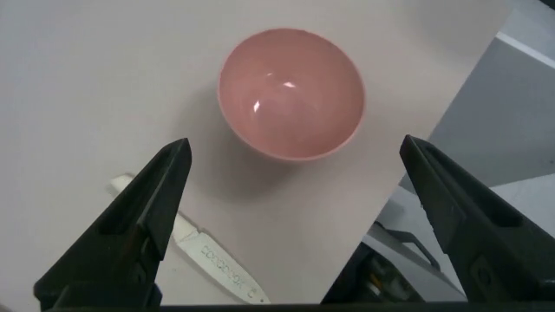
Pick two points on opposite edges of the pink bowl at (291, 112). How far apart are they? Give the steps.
Actual size: about 13.2 cm
Endpoints: (291, 29), (291, 159)
Apparent size = 159 - 29 = 130 px
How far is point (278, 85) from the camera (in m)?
0.317
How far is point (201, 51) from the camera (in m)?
0.313
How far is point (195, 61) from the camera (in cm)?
30.9
